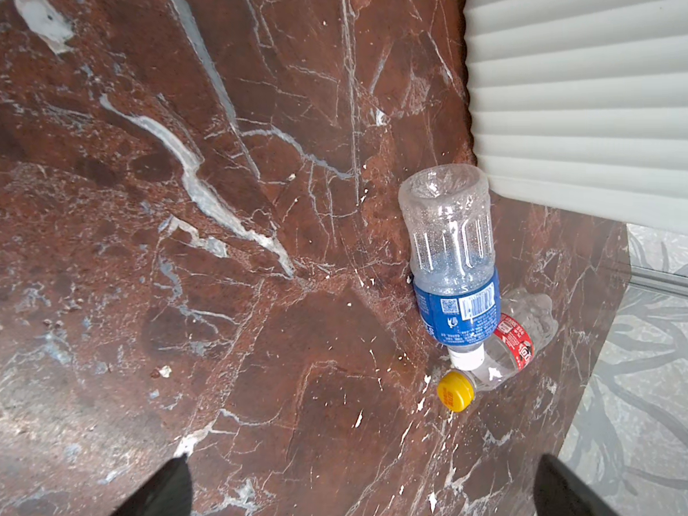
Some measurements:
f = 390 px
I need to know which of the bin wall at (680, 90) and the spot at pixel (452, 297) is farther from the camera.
The spot at pixel (452, 297)

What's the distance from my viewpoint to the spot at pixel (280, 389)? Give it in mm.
259 mm

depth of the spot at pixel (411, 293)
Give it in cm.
32.8 cm

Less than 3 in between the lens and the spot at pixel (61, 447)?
No

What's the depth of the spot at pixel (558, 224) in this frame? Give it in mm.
502 mm

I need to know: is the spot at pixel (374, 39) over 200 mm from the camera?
Yes

